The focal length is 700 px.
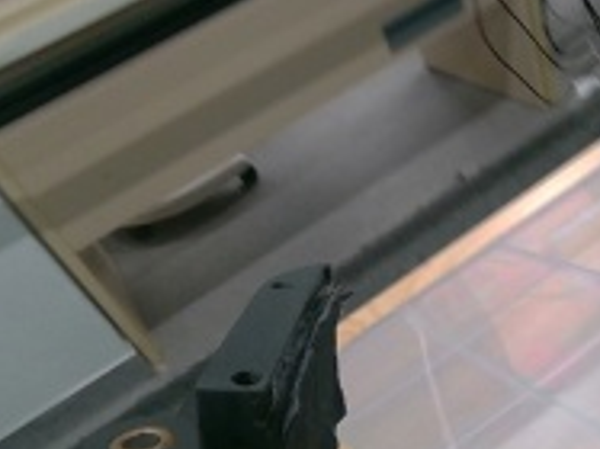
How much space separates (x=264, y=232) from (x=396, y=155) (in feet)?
1.312

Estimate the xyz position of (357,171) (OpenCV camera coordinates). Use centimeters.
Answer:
(15.9, -13.9, 186.4)

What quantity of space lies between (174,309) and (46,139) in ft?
1.754

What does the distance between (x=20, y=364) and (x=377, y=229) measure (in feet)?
2.586

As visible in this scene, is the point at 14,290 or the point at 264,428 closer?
the point at 264,428

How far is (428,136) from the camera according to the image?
1.865 m

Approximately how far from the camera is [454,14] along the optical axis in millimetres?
1560

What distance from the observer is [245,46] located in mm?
1410

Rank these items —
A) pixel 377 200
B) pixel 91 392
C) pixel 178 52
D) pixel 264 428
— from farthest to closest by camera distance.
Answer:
pixel 377 200, pixel 91 392, pixel 178 52, pixel 264 428

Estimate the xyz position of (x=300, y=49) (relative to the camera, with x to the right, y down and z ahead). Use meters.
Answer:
(0.008, -0.350, 1.454)

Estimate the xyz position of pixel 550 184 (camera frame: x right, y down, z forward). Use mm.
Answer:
(210, -35, 563)

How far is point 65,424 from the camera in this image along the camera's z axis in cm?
151.7

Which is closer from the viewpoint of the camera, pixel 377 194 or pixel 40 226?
pixel 40 226

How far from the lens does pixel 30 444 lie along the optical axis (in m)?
1.503

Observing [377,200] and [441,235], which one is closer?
[441,235]

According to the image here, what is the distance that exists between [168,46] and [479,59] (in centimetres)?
89.0

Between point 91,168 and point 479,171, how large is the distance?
852 millimetres

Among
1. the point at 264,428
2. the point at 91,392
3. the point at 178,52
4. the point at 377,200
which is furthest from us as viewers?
the point at 377,200

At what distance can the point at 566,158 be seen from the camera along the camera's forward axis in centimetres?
155.0

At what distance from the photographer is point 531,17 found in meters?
1.616

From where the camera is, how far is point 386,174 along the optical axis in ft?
5.905

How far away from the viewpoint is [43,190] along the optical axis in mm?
1369

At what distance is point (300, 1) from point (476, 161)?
1.888 feet
